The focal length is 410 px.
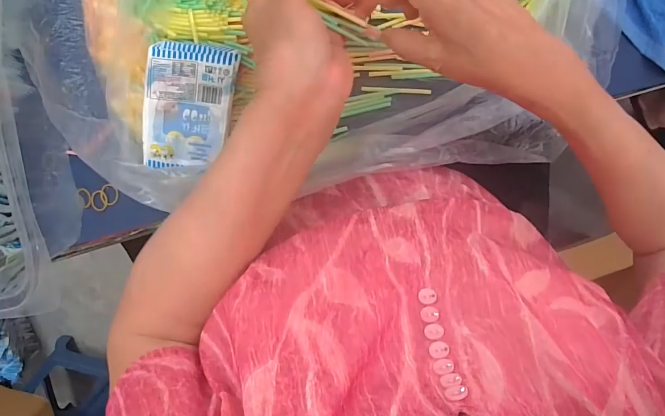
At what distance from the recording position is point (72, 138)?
298 millimetres

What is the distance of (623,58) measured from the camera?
1.216ft

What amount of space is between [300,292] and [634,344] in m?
0.21

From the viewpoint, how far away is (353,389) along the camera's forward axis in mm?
194

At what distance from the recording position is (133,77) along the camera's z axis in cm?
31.4

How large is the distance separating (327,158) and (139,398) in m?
0.22

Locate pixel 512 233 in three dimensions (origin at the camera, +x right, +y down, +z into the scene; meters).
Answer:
(0.142, 0.021, 0.303)

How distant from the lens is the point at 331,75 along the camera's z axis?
0.25 meters

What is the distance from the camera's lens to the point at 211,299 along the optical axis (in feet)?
0.85

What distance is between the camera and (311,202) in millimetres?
324

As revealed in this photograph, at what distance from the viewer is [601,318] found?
0.21 m

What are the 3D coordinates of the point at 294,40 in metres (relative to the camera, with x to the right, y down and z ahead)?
(-0.023, -0.101, 0.232)

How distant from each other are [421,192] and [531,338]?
159 millimetres

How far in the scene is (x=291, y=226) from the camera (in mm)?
321

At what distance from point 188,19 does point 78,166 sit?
19.2cm

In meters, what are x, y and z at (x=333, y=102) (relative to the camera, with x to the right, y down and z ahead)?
(0.001, -0.067, 0.255)

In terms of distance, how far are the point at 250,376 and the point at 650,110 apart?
1.00 meters
